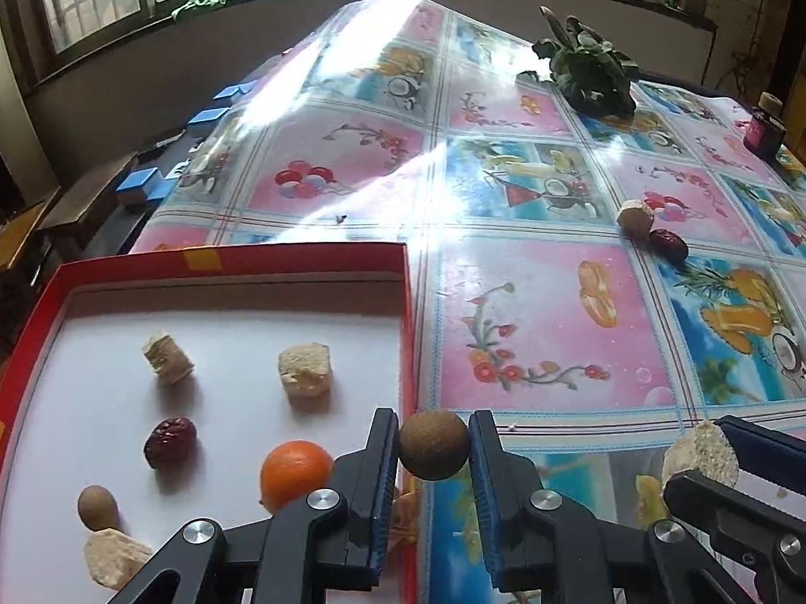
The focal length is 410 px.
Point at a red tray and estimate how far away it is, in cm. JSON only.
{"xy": [223, 257], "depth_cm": 22.0}
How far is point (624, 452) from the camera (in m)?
0.18
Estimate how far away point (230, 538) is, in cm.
6.6
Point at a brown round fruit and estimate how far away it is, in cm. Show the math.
Position in the image: (434, 453)
Endpoints: (434, 410), (434, 481)
Span in the image = 481 - 410 = 71 px
Physical span ≈ 2.0 cm
Depth = focal length · physical span / span in the image = 410 · 2.0 / 71 = 11.5 cm
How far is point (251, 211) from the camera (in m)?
0.28
